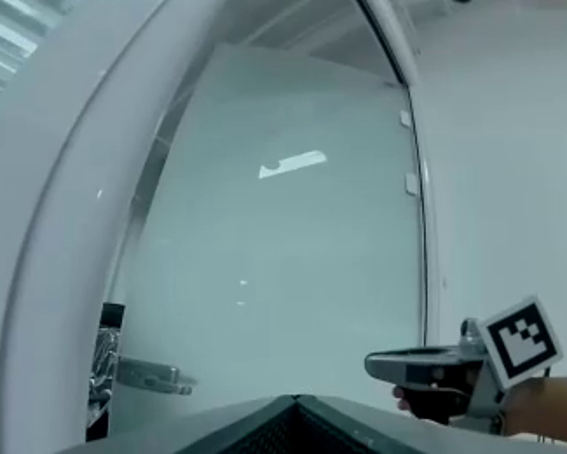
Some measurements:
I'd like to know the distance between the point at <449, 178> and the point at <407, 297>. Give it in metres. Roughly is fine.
Around 0.70 metres.
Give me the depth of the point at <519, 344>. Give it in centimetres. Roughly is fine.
About 17 centimetres.
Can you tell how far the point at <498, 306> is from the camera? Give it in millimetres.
Looks like 799 millimetres.
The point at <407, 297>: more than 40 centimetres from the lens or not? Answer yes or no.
Yes
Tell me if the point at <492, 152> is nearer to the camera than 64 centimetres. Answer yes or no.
No
